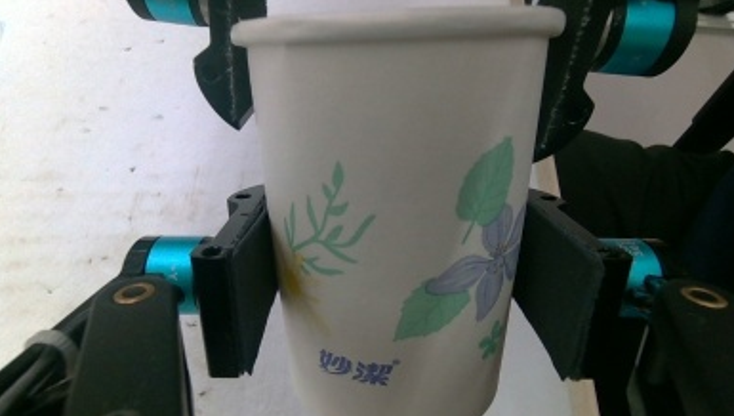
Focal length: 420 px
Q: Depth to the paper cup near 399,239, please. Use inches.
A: 2.5 in
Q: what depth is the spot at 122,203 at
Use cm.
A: 19.5 cm
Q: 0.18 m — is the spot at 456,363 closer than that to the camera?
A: yep
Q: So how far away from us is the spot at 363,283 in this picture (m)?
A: 0.066 m
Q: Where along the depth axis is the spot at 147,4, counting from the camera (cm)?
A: 7.9 cm
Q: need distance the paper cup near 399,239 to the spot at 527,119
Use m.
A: 0.027 m
